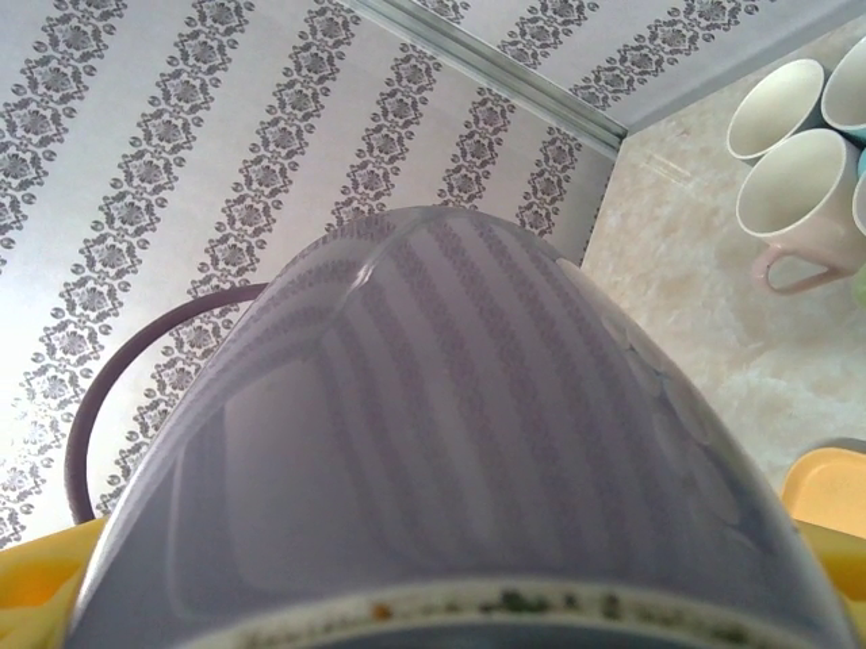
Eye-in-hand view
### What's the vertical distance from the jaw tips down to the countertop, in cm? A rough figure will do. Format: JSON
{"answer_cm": 36}

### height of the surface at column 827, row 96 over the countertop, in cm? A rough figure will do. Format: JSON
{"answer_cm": 10}

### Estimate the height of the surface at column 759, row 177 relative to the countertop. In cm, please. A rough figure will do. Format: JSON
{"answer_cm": 10}

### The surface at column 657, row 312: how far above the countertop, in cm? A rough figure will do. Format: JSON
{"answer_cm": 0}

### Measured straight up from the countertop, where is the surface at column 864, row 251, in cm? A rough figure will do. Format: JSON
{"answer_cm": 4}

